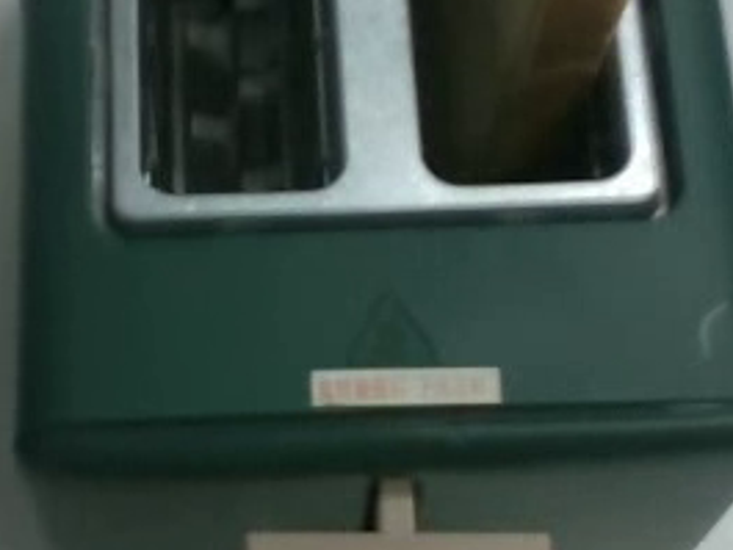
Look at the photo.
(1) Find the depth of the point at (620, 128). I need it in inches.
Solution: Around 11.6 inches.
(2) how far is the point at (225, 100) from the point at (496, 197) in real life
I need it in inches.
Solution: Around 4.5 inches.
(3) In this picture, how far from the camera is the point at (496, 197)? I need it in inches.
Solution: Around 11.1 inches.
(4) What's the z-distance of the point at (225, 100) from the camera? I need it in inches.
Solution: Around 14.9 inches.
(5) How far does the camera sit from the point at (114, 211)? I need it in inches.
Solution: Around 11.0 inches.
